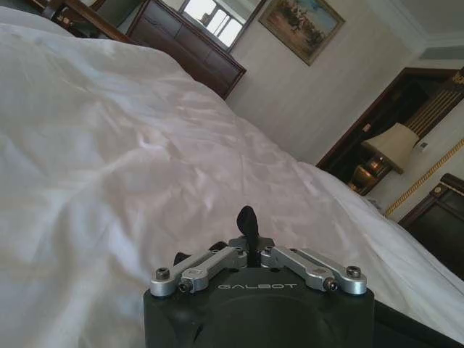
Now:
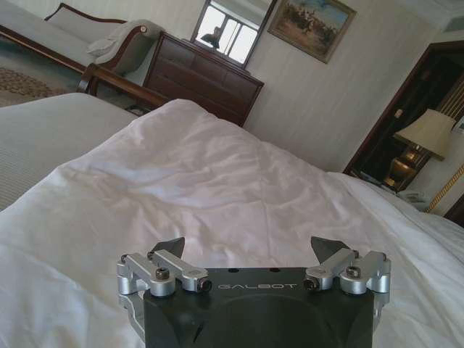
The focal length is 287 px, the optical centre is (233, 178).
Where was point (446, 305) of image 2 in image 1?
[403, 288]
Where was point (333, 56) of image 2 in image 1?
[317, 60]
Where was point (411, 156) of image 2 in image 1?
[375, 166]
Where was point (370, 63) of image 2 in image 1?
[349, 74]
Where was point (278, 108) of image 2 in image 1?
[256, 100]
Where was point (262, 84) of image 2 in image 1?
[244, 71]
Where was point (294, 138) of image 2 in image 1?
[266, 134]
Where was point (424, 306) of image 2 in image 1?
[386, 282]
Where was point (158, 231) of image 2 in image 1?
[117, 126]
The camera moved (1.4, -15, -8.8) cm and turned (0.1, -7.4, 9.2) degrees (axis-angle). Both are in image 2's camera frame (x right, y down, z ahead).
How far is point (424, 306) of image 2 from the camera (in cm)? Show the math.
In image 1: (386, 282)
Lens distortion: small
With the camera's turn undone = (386, 282) rotated by (-0.1, 7.4, -9.2) degrees = (454, 260)
Shift in y = 260 − 306 = -46 px
Pixels from centre = 260 − 178 = 82 px
Depth = (focal length × move down − pixels from centre × move ahead) ÷ shift = (287 × (-15) − 82 × (-8.8)) ÷ (-46) = (-4305 − (-721.6)) ÷ (-46) = -3583.4 ÷ (-46) = 77.9 cm
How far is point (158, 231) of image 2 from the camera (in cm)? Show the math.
In image 1: (117, 126)
Lens distortion: small
With the camera's turn undone = (117, 126) rotated by (-0.1, 7.4, -9.2) degrees = (152, 144)
Shift in y = 144 − 231 = -87 px
Pixels from centre = 144 − 178 = -34 px
Depth = (focal length × move down − pixels from centre × move ahead) ÷ shift = (287 × (-15) − (-34) × (-8.8)) ÷ (-87) = (-4305 − 299.2) ÷ (-87) = -4604.2 ÷ (-87) = 52.9 cm
